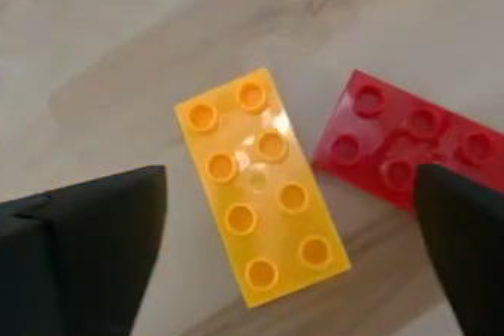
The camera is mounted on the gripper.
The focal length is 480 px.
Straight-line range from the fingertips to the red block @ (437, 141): 56 mm.
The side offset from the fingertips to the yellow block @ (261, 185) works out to 6 mm to the left.
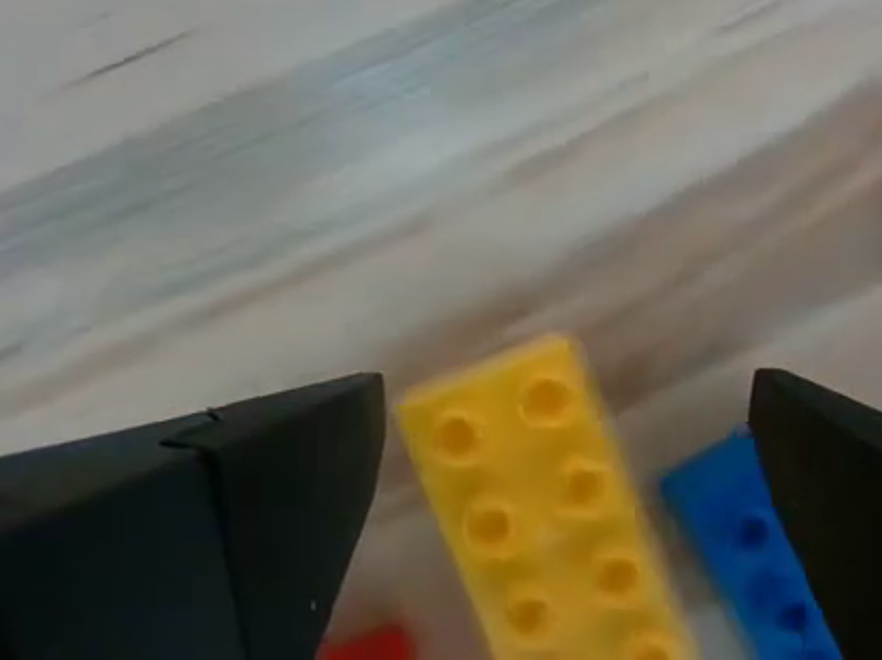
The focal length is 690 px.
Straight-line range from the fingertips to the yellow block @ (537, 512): 23 mm.
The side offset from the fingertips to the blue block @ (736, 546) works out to 36 mm to the right.
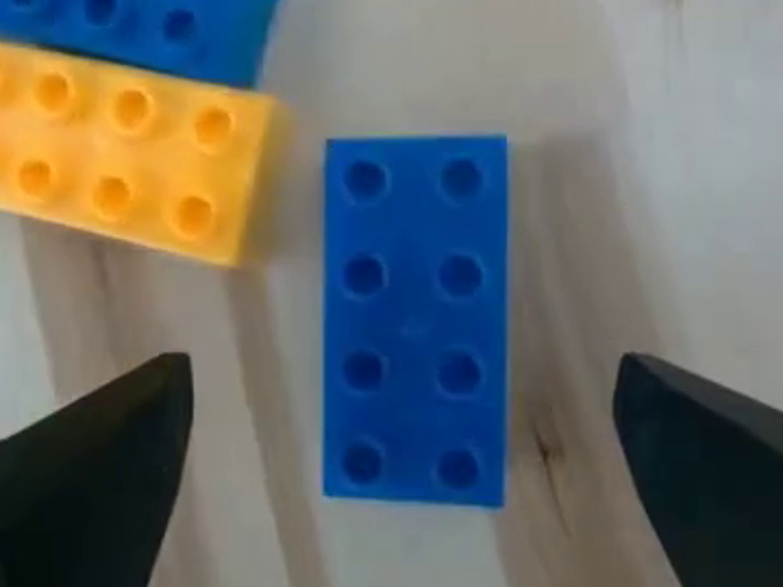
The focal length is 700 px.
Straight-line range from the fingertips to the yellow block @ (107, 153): 67 mm.
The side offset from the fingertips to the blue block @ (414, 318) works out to 1 mm to the right.
